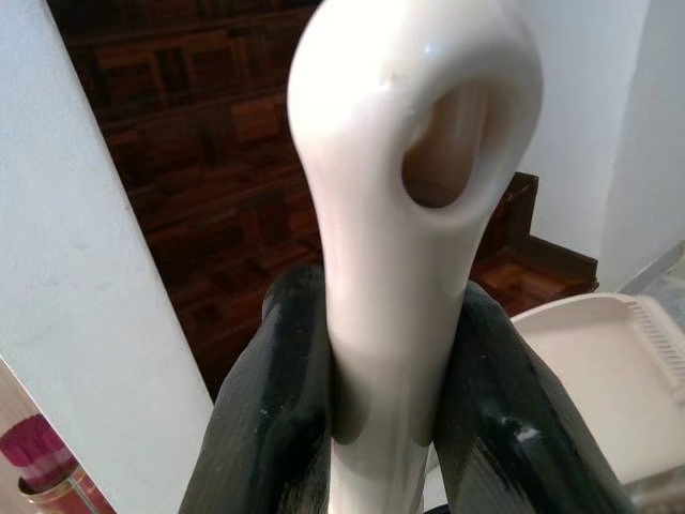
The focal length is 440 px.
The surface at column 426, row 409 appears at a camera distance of 7.2 centimetres.
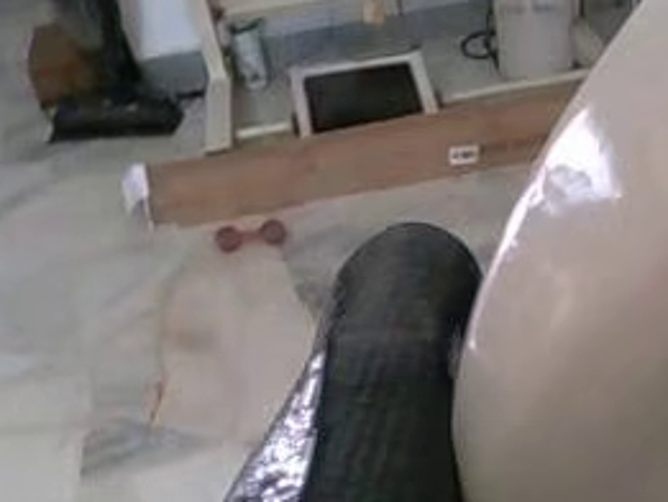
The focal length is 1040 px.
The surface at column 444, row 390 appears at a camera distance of 6.2 centimetres.
